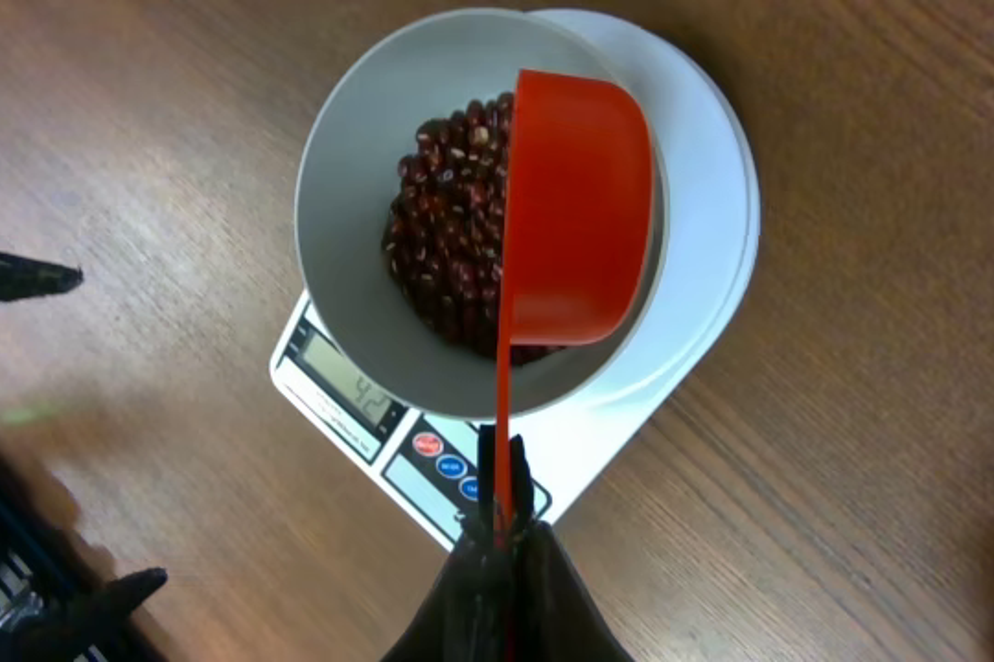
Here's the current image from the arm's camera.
Input: Is the gap between the fingertips and the white bowl @ x=330, y=205 smaller than 37 centimetres? Answer yes or no.
Output: Yes.
